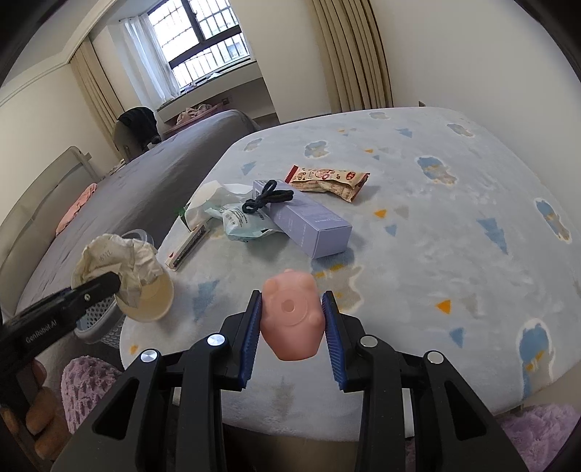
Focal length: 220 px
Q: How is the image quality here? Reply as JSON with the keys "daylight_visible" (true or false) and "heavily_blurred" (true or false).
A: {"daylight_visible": true, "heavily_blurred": false}
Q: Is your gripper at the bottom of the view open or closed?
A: closed on an object
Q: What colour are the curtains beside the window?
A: beige
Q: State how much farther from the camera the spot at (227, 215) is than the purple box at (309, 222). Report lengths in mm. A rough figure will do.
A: roughly 43 mm
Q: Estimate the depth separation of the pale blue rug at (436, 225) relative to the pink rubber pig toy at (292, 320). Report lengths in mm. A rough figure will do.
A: roughly 111 mm
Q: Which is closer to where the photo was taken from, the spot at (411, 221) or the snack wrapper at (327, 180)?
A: the spot at (411, 221)
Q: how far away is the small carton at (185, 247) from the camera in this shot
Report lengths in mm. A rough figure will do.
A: roughly 296 mm
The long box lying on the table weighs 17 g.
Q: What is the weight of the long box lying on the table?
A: 17 g
